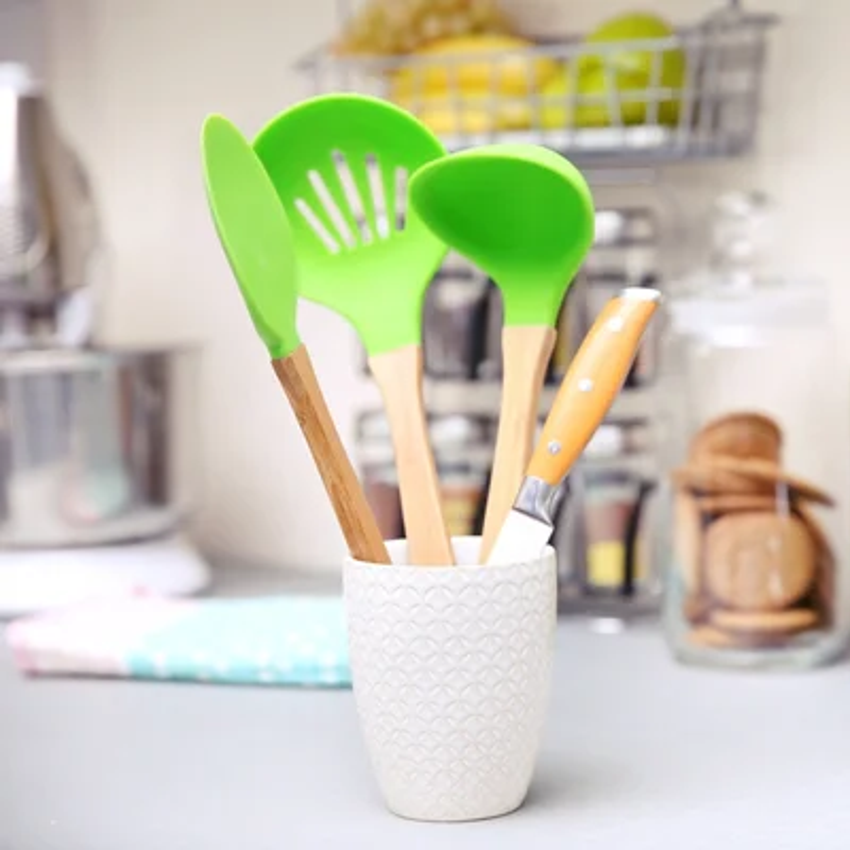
(1) Looking at the green spatula located at (368, 264), how wide is it?
Solution: Approx. 8 cm.
(2) Please tell me the depth of the green spatula located at (368, 264) as seen from the camera.
Solution: Approx. 134 cm.
(3) Depth of the blue folded cloth from the viewer?
Solution: Approx. 154 cm.
